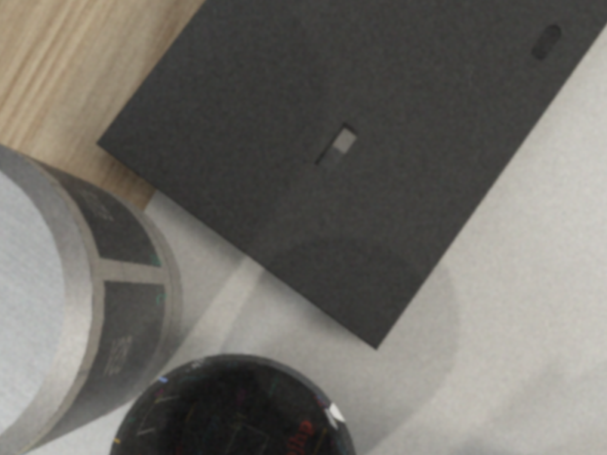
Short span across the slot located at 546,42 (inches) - 0.2 inches
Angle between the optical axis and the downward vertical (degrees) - 4°
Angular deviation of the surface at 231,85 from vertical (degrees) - 90°
